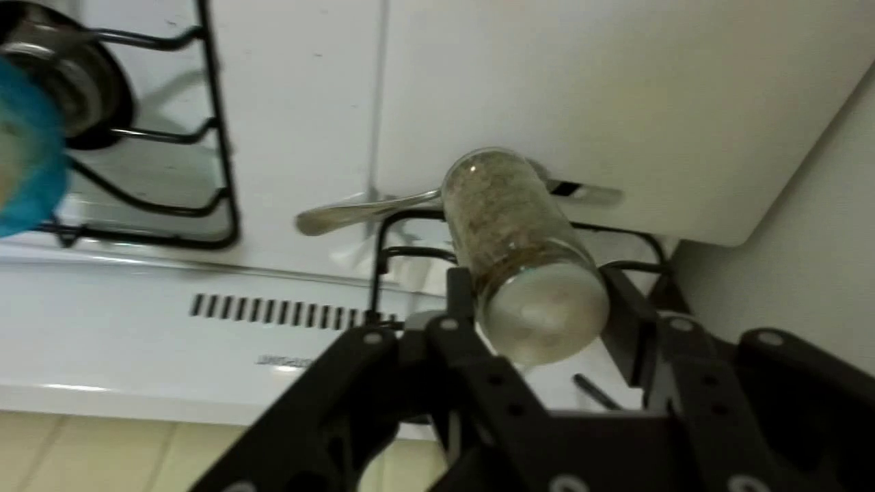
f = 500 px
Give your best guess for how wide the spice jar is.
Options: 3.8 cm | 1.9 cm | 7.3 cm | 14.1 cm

3.8 cm

